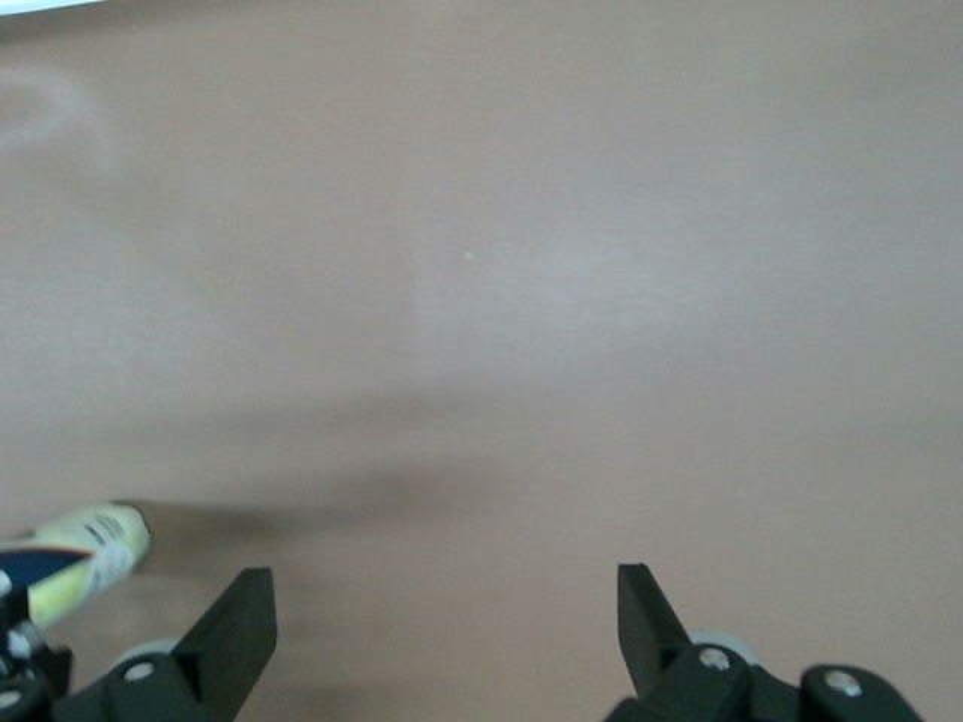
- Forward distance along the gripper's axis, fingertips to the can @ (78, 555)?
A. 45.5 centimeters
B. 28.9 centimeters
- B. 28.9 centimeters
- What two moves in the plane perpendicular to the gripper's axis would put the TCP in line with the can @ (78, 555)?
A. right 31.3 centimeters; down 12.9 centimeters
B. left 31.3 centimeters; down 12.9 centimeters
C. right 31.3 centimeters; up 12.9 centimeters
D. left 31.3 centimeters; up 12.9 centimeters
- B. left 31.3 centimeters; down 12.9 centimeters
